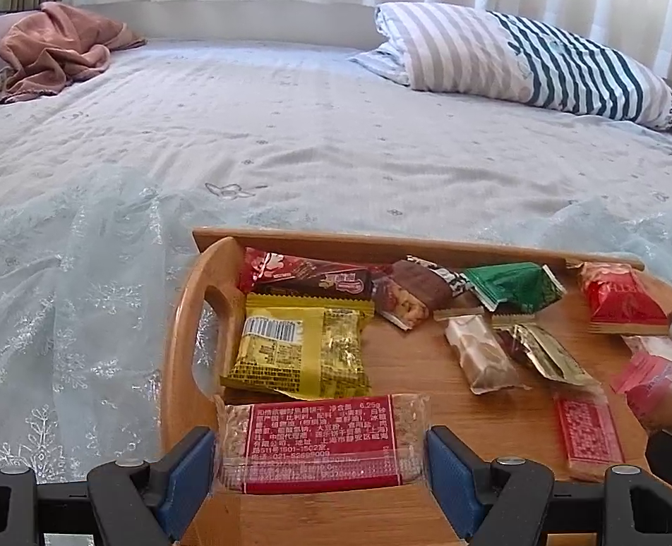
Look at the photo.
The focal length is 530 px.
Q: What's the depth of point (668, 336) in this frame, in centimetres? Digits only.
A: 31.8
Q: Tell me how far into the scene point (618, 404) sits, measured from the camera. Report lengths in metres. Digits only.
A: 0.280
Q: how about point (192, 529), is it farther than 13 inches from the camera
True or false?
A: False.
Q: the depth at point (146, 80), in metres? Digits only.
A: 0.949
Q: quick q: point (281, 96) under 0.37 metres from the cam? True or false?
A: False.
